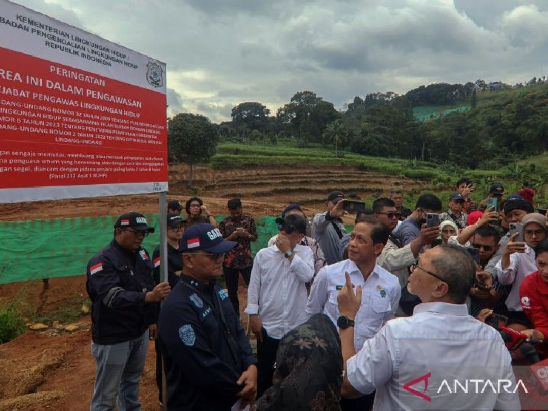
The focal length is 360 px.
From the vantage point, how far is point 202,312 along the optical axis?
6.80 feet

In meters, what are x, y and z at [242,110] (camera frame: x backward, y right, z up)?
(-78.08, -6.90, 20.60)

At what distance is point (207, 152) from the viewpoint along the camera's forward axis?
27295mm

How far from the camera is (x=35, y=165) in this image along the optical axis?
2.25 meters

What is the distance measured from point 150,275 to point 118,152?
1.26 m

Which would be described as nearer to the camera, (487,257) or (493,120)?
(487,257)

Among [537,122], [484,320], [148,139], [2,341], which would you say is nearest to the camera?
[484,320]

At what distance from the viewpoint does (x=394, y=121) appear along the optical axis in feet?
193

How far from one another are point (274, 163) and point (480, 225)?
33.1 m

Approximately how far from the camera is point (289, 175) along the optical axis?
1346 inches

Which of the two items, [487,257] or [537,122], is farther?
[537,122]

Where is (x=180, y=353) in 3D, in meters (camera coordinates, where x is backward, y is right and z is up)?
(-1.94, -0.50, -0.79)

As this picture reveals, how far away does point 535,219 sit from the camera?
323 cm

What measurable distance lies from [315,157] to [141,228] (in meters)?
38.2

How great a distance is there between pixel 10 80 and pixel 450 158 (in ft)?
186

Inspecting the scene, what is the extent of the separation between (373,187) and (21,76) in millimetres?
32739

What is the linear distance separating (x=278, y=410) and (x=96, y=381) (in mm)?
2320

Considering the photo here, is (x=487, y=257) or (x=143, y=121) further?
(x=487, y=257)

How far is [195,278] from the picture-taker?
2.19m

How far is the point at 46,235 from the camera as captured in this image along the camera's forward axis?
7299mm

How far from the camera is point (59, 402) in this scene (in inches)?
148

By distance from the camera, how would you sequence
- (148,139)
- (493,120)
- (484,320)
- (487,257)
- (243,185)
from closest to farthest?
1. (484,320)
2. (148,139)
3. (487,257)
4. (243,185)
5. (493,120)

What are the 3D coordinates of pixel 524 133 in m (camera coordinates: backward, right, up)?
(-47.01, 32.11, 9.27)
